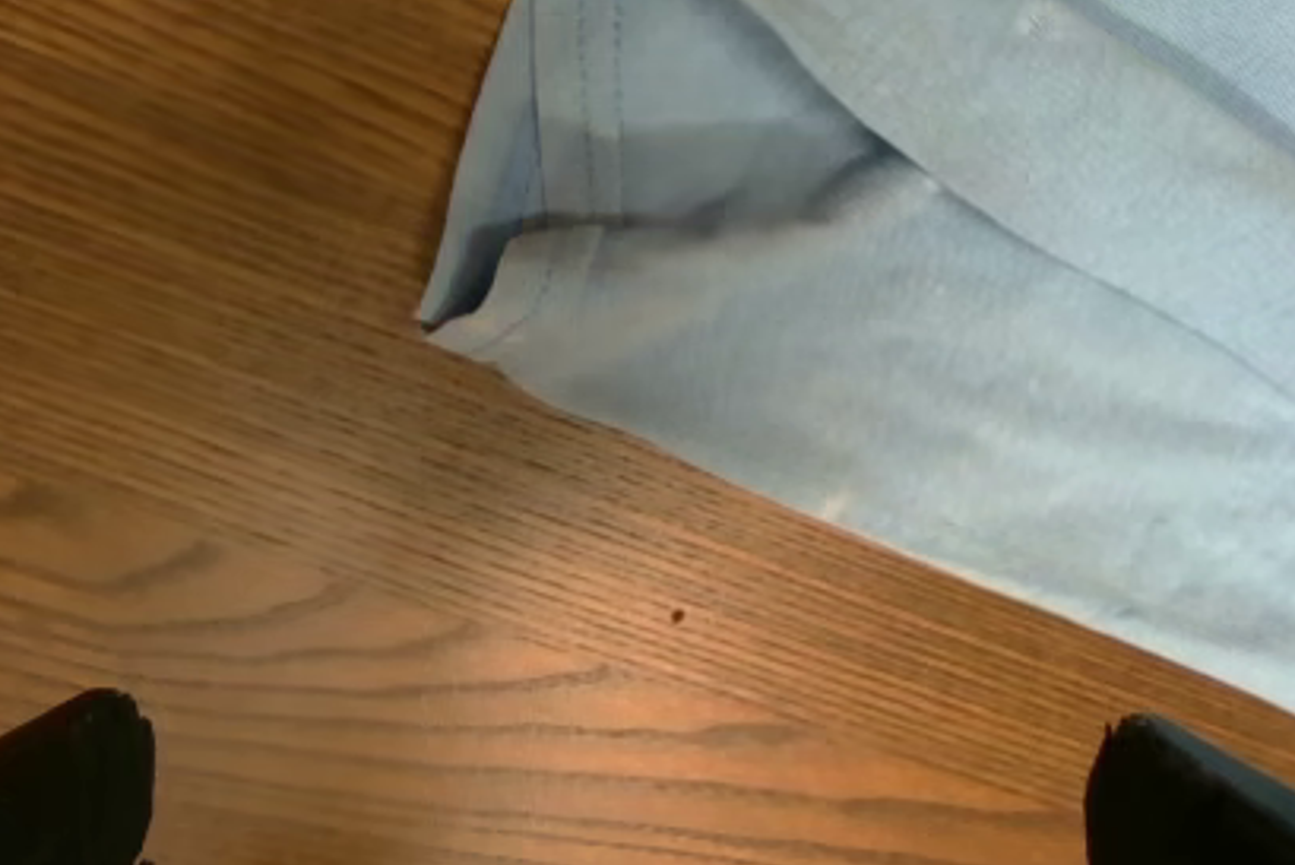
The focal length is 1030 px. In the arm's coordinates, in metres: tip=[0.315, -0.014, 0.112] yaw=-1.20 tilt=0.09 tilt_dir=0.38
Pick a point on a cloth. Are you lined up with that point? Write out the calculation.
Cloth: pixel (1043, 179)
Going straight down, the gripper lands at: (624, 348)
Offset right in the image ≈ 0.078 m
Offset up in the image ≈ 0.034 m
Image right, in the arm's axes = (cos(yaw), sin(yaw)) = (cos(-1.20), sin(-1.20)) = (0.362, -0.932)
Image up, in the arm's axes = (-sin(yaw), cos(yaw)) = (0.932, 0.362)
Move = offset right × image right + offset up × image up = 0.078 × (0.362, -0.932) + 0.034 × (0.932, 0.362) = (0.060, -0.060) m
New position = tip + move = (0.315, -0.014) + (0.060, -0.060) = (0.375, -0.074) m
Distance to move = √(0.060² + (-0.060)²) = 0.085 m
Lined up (within 0.02 m)? 0.085 ≥ 0.02, so no
